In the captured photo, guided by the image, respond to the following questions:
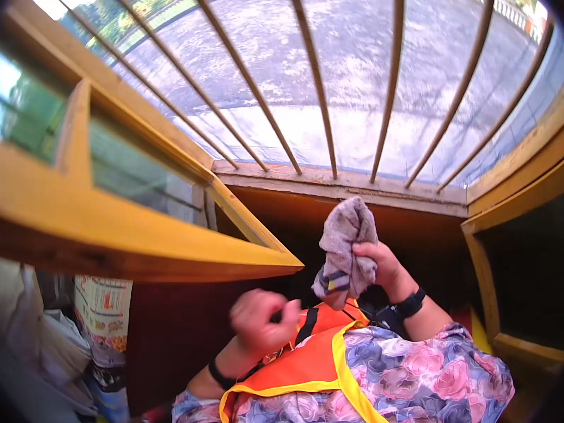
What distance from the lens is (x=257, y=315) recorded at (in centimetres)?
24.2

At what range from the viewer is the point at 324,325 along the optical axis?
1.554ft

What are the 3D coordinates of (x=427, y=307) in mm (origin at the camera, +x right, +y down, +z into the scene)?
(266, 178, 302)

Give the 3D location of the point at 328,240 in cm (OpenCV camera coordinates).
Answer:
(7.8, 4.9, 35.4)

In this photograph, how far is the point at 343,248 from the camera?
33.8 cm

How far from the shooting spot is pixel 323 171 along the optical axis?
24.68 inches

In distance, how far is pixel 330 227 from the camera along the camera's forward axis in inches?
13.97

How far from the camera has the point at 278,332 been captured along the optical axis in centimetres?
24.4

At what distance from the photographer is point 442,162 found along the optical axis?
1.299 ft

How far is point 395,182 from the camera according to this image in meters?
0.561

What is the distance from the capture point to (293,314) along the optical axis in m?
0.258

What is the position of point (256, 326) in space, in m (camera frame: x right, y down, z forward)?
(-0.030, 0.142, 0.239)
